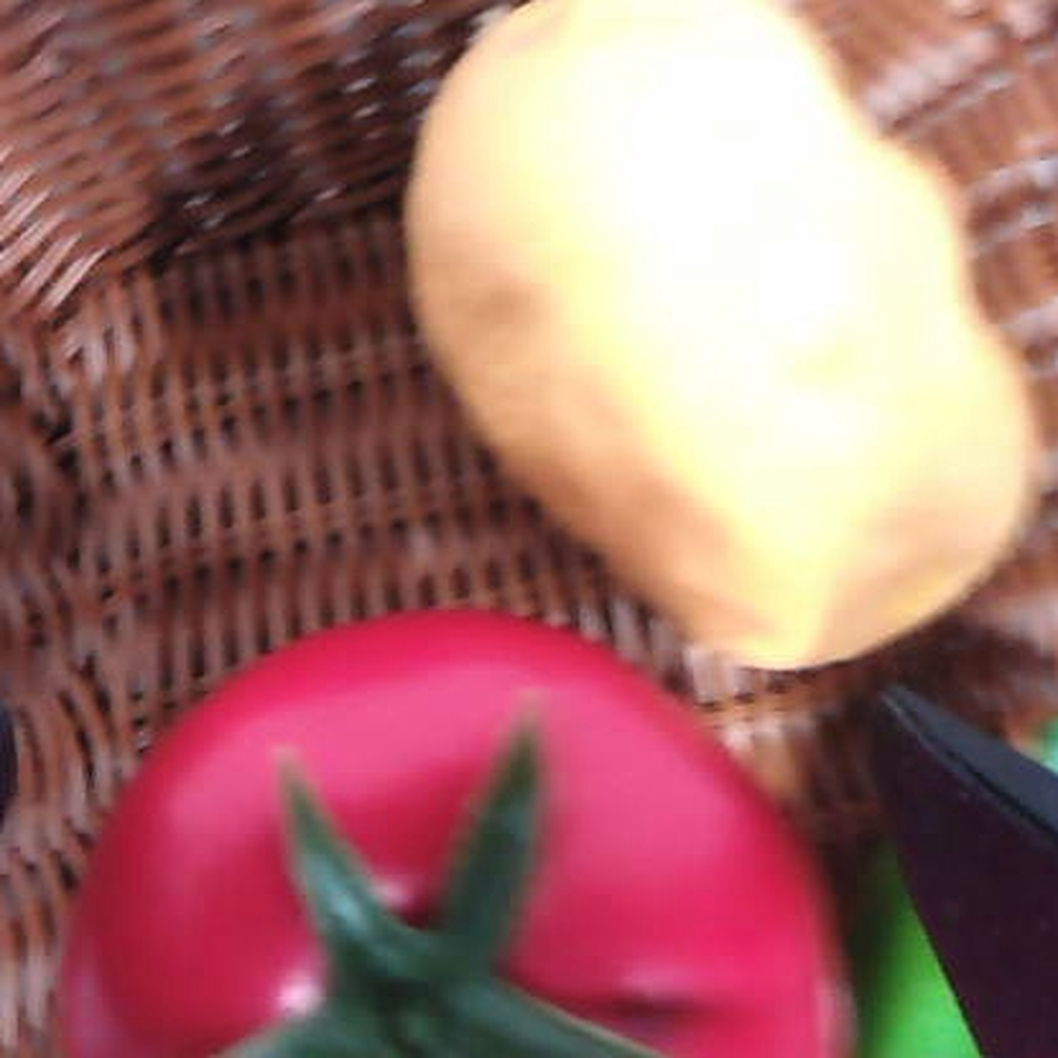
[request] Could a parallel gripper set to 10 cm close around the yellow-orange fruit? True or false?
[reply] true
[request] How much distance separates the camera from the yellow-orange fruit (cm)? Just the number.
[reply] 13.3
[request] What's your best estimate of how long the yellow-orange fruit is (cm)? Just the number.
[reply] 9.3
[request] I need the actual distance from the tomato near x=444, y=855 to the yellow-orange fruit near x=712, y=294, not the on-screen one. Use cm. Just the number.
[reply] 6.8
